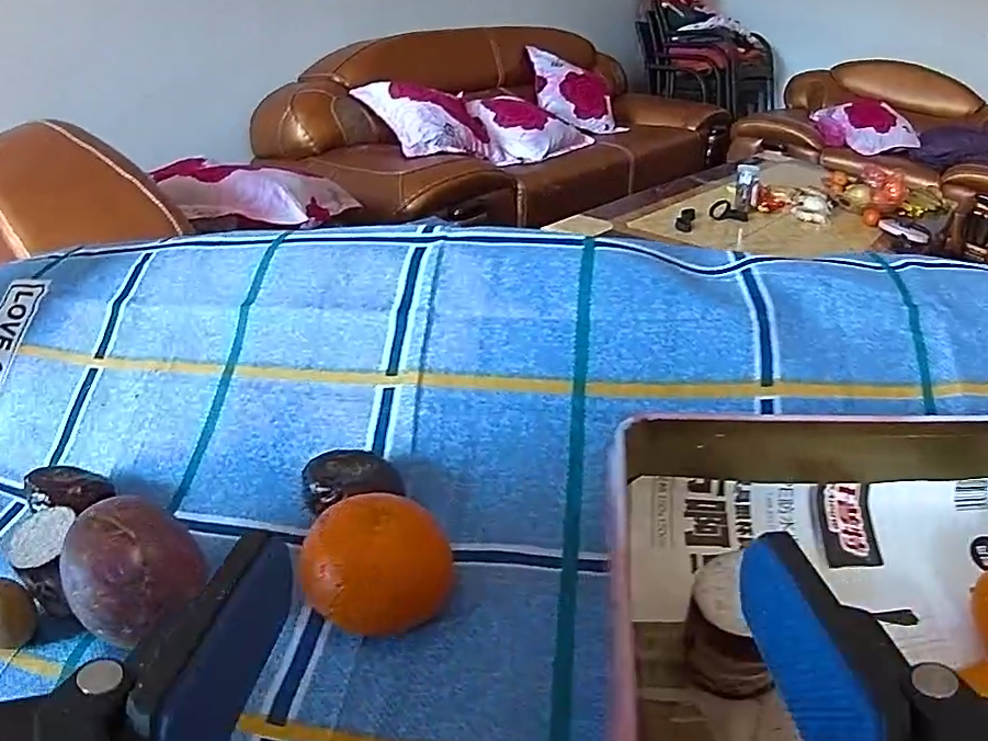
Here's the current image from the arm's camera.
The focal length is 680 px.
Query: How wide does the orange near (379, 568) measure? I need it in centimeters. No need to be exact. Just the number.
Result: 5
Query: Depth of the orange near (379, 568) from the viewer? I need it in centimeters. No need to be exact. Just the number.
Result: 18
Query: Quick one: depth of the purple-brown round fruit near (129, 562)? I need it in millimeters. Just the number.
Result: 163
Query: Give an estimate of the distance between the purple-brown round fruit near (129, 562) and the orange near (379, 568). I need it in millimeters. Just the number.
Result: 74
